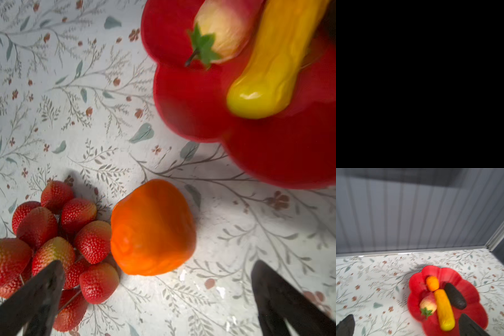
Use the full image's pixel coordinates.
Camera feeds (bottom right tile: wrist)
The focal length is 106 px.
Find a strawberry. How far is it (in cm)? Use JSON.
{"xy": [428, 305], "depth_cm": 31.5}
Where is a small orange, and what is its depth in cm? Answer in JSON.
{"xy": [432, 283], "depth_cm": 37.3}
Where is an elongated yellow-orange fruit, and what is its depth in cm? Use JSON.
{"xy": [444, 308], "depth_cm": 32.4}
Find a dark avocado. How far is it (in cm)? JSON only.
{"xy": [455, 295], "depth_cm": 35.0}
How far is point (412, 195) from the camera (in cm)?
39.6
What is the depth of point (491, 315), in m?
0.37
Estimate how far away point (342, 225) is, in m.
0.42
